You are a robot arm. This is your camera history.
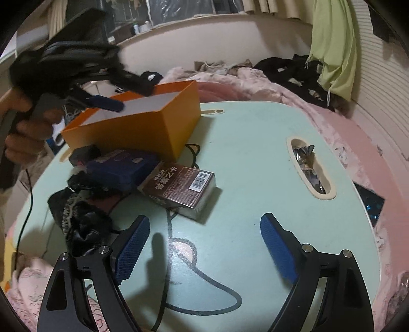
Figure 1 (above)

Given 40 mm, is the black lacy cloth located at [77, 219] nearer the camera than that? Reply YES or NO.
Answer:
NO
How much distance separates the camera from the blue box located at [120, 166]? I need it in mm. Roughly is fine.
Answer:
141
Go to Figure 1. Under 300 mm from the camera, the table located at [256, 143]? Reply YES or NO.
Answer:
YES
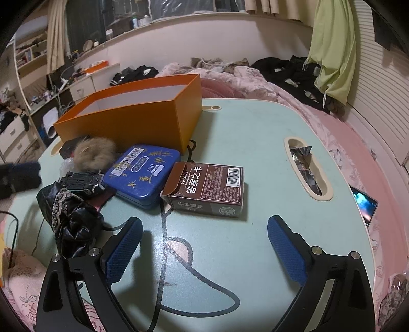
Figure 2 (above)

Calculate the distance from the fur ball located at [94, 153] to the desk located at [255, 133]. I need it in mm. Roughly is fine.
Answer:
209
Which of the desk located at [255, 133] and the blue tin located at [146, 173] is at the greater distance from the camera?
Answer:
desk
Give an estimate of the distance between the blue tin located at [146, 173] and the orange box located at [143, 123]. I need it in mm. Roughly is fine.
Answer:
61
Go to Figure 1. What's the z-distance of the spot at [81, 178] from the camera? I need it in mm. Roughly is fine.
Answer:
139
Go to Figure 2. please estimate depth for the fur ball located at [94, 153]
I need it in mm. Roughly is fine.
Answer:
151
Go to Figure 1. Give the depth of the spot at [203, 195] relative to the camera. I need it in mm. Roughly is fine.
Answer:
125
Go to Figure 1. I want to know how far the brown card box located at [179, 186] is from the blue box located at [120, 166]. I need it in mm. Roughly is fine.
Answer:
66
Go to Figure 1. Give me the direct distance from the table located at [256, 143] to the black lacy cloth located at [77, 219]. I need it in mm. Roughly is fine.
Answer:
215
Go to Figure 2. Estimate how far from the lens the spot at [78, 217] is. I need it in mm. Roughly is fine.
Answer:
91
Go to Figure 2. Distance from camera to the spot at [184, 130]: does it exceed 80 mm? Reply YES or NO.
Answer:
YES
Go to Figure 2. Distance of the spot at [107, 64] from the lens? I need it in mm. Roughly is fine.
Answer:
1050
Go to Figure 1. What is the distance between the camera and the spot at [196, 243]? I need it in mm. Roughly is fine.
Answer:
114
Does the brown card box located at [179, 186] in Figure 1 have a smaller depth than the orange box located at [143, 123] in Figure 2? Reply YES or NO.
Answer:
YES
